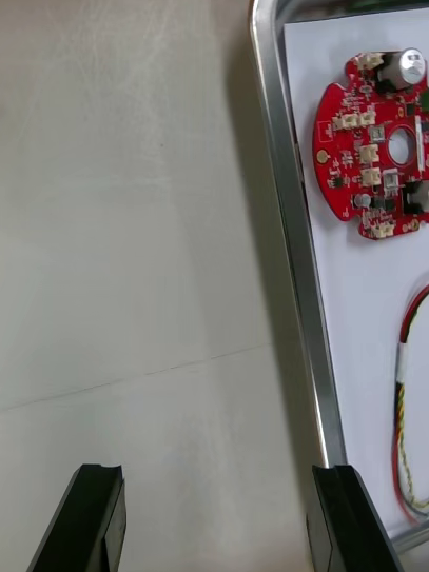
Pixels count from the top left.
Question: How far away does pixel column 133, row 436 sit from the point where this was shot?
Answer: 21.1 cm

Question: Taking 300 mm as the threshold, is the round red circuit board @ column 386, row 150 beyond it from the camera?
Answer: no

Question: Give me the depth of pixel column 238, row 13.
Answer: 18.6 cm

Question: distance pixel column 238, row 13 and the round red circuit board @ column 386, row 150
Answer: 9.5 cm

